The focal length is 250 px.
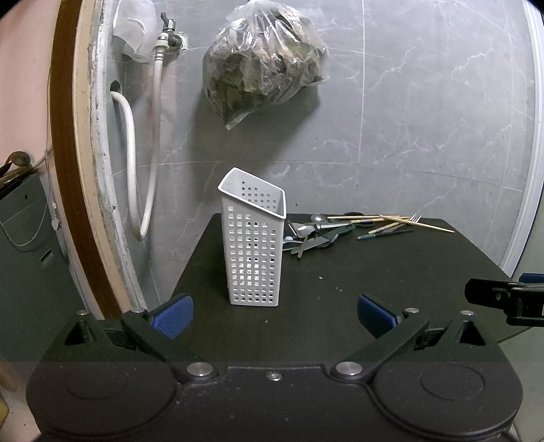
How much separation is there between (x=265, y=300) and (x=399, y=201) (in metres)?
0.51

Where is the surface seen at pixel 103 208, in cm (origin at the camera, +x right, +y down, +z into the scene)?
(-41.6, -5.6, 51.8)

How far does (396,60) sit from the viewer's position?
47.8cm

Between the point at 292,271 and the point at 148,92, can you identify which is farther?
the point at 148,92

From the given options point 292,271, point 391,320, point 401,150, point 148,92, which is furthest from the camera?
point 401,150

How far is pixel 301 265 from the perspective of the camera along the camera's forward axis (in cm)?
44.4

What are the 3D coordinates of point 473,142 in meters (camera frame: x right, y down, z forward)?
(0.607, -0.270, 0.557)

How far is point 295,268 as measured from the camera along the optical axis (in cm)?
43.4

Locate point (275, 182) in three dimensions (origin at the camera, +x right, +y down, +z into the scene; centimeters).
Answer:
(0.5, -12.6, 63.2)

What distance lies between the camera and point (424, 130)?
55.8cm

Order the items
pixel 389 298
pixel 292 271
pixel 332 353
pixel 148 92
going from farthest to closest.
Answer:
pixel 148 92
pixel 292 271
pixel 389 298
pixel 332 353

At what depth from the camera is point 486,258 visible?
463 mm

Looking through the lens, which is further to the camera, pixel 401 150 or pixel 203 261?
pixel 401 150

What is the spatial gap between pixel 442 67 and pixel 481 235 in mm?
594

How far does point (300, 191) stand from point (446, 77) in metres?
0.55

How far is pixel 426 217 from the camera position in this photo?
0.67 metres

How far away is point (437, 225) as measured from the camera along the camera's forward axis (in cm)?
62.5

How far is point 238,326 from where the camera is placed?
1.025 feet

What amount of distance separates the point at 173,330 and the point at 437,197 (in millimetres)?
770

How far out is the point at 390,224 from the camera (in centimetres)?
60.8

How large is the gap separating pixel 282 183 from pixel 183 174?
0.850 ft

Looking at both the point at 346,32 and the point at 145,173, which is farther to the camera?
the point at 145,173

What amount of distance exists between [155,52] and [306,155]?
43.2 centimetres
